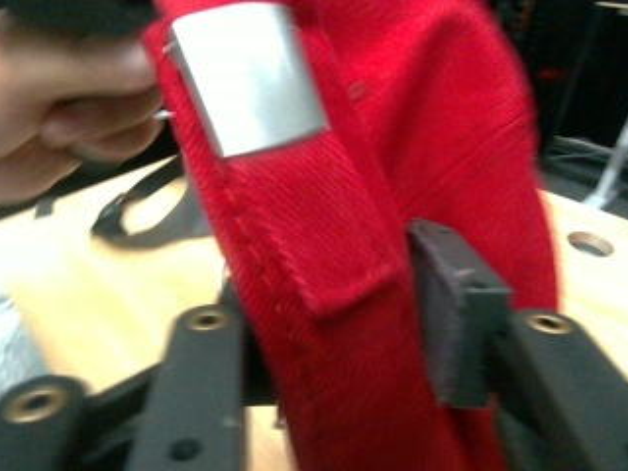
Query: the depth at the surface at (199, 285)?
(A) 0.79 m (B) 0.45 m
Result: B
Query: Figure out whether the surface at (85, 83) or the surface at (619, 114) is nearer the camera.
(A) the surface at (85, 83) (B) the surface at (619, 114)
Result: A
Query: What is the distance between the camera and the surface at (511, 250)?
(A) 0.12 m (B) 0.23 m (C) 0.06 m
Result: A
